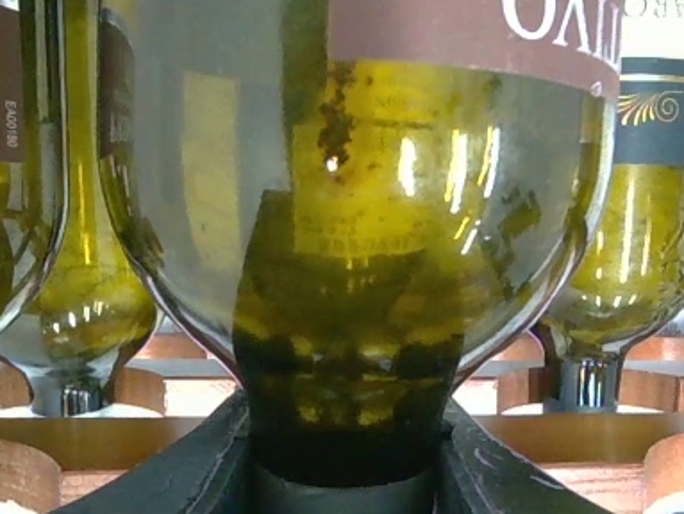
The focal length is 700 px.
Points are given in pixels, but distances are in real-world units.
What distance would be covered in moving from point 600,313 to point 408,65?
7.04 inches

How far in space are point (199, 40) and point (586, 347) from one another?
200 mm

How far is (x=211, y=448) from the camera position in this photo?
95 mm

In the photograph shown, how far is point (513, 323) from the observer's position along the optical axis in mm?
102

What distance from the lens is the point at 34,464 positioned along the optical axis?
149mm

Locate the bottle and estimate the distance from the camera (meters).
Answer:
[368,129], 0.082 meters

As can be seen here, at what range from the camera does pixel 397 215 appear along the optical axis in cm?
8.5

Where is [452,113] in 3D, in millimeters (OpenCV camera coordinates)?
(13, -17, 84)

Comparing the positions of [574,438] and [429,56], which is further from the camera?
[574,438]

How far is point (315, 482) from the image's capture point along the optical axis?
102mm

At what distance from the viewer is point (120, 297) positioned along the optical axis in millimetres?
237

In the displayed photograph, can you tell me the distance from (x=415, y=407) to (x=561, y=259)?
3.0 cm

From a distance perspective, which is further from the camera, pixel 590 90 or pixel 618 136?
pixel 618 136

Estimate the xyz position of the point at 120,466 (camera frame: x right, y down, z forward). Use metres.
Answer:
(-0.046, 0.044, 0.143)

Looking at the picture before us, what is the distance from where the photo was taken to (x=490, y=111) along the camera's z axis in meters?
0.085

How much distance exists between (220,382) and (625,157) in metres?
0.157

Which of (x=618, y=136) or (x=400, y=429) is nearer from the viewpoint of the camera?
(x=400, y=429)

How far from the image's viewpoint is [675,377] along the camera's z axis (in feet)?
0.852
